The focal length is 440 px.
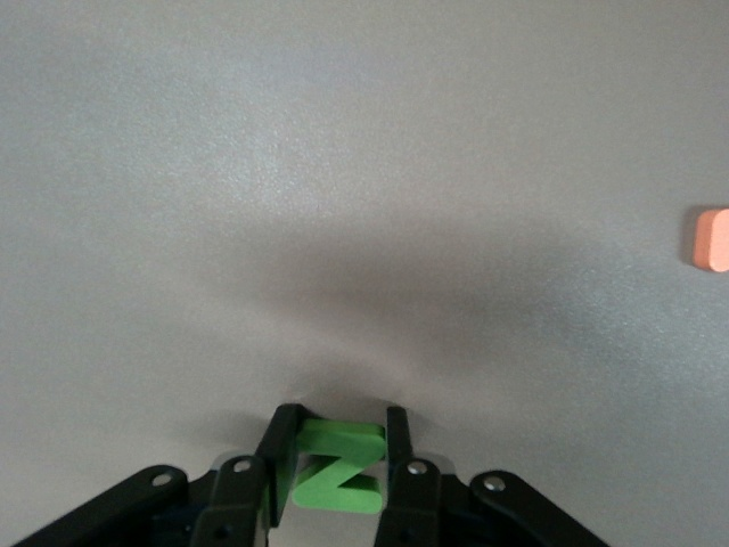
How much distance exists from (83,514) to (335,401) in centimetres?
7.9

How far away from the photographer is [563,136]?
14.4cm

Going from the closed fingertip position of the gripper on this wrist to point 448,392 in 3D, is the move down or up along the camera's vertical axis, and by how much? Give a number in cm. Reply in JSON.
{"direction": "up", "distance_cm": 2.2}

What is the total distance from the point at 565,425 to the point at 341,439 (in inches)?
3.13

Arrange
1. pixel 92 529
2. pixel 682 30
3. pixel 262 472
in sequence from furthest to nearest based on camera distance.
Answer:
pixel 682 30 → pixel 262 472 → pixel 92 529

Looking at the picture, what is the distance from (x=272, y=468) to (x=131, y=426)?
0.067 m

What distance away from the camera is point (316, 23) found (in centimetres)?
14.1

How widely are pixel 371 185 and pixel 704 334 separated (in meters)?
0.125

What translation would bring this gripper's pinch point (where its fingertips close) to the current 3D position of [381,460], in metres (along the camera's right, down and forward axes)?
(0.015, 0.003, -0.007)

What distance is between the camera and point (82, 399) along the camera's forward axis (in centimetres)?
15.8

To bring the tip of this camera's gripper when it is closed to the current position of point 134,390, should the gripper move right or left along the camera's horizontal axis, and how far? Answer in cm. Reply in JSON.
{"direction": "left", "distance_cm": 7.3}

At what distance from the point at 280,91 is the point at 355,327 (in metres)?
0.082

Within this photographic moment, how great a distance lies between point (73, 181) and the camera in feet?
0.487

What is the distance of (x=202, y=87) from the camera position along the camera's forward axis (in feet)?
0.473

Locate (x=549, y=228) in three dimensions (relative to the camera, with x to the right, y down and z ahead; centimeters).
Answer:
(6.1, -1.7, 14.8)

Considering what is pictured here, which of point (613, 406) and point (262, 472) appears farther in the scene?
point (613, 406)

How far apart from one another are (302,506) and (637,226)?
5.89 inches

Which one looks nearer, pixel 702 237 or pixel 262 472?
pixel 262 472

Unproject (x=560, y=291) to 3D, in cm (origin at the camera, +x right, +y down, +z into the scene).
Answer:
(6.6, 0.4, 15.0)

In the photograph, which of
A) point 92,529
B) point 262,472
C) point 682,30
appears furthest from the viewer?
point 682,30

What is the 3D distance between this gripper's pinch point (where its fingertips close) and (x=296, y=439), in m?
0.021

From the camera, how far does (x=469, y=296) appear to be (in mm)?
151

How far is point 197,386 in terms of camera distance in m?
0.156

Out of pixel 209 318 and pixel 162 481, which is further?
pixel 209 318

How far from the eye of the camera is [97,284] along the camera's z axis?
0.153 meters

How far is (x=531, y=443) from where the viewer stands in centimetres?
15.7

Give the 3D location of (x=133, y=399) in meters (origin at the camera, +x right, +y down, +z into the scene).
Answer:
(-0.084, 0.043, 0.157)
